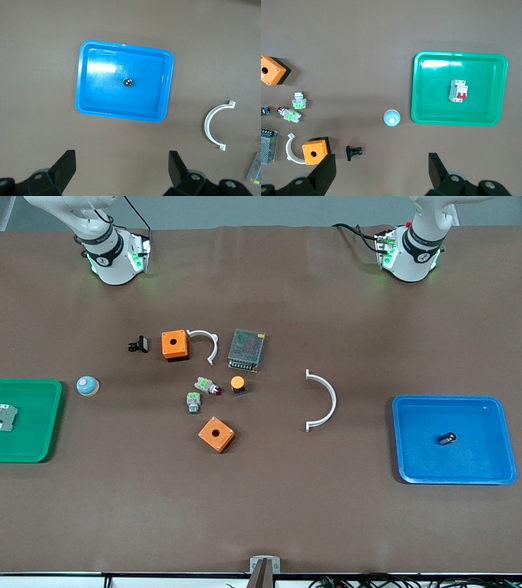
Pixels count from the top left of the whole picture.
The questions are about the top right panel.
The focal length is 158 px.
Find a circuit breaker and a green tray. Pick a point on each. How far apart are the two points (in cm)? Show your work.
Circuit breaker: at (458, 91), depth ≈ 53.6 cm
Green tray: at (424, 81), depth ≈ 59.8 cm
Gap in the image plane ≈ 11.3 cm
Depth gap = 59.8 - 53.6 = 6.2 cm
Total distance = √(gap in the image plane² + depth gap²) = √(11.3² + 6.2²) = 12.9 cm
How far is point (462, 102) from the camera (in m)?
0.607
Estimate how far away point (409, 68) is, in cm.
59.1
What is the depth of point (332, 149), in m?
0.640
